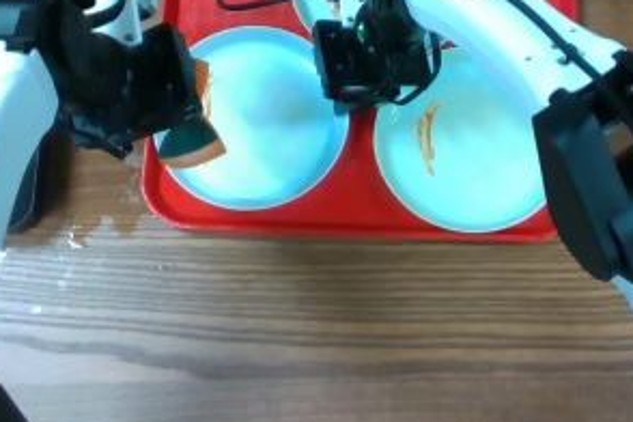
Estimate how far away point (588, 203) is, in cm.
56.1
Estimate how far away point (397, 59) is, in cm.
82.4
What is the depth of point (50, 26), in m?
0.553
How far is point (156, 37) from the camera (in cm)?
71.7
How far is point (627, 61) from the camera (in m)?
0.565
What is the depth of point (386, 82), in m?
0.850
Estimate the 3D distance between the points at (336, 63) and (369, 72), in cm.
2.9
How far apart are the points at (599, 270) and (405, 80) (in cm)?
31.1
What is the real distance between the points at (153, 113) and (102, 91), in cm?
5.4
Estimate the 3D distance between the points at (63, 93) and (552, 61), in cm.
28.7
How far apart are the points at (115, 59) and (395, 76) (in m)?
0.267
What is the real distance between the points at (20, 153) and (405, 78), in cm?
40.3
